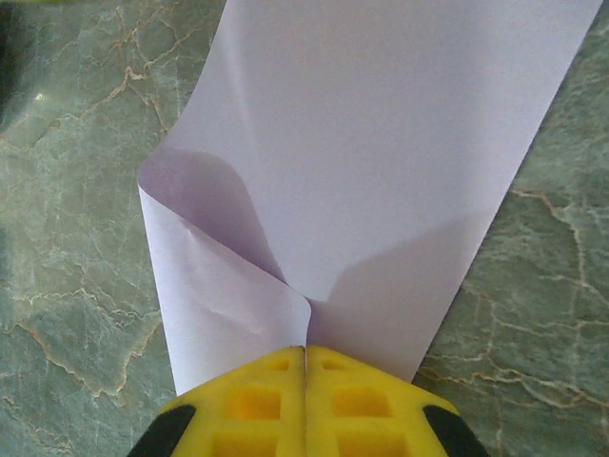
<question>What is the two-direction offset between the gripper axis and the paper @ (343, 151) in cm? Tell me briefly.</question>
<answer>Just 1 cm to the right and 5 cm up.</answer>
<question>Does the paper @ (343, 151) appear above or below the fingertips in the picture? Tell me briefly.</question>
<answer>In the picture, the paper @ (343, 151) is above the fingertips.</answer>
